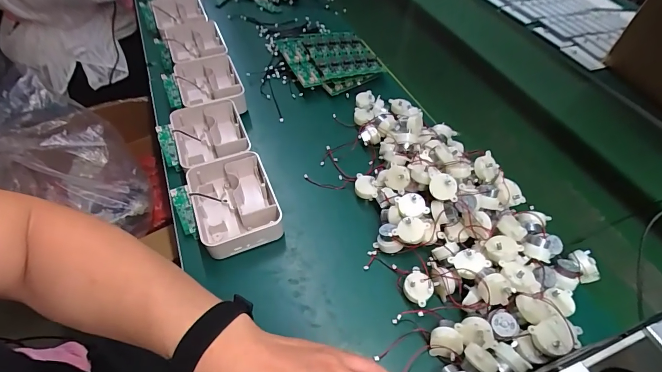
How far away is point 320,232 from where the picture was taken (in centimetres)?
47.2

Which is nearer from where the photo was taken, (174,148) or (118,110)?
(174,148)

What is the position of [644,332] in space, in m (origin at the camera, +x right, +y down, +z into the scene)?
(0.225, 0.105, 0.251)

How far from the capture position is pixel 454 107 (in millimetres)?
997

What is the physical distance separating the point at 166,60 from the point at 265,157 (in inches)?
11.61

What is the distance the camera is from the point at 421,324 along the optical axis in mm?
380

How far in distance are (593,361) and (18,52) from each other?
1231mm

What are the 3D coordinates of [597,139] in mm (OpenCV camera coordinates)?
(573, -99, 751)

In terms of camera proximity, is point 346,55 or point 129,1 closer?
point 346,55

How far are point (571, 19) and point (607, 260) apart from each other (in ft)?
2.121

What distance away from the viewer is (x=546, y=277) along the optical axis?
0.397m

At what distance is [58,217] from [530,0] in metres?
1.055

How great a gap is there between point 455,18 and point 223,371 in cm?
113.7

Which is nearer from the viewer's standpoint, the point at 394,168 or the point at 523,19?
the point at 394,168

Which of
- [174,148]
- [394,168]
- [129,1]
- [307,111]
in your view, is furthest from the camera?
[129,1]

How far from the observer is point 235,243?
16.44 inches

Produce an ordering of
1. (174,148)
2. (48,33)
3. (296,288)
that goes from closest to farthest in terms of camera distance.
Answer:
1. (296,288)
2. (174,148)
3. (48,33)

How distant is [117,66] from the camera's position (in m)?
0.915

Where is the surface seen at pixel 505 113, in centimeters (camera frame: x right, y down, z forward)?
(47.0, -19.6, 94.2)

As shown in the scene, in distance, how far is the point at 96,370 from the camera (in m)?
0.411

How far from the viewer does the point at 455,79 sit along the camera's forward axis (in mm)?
934

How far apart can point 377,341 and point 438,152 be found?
25.3 cm

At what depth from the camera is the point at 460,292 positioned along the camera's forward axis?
397 mm
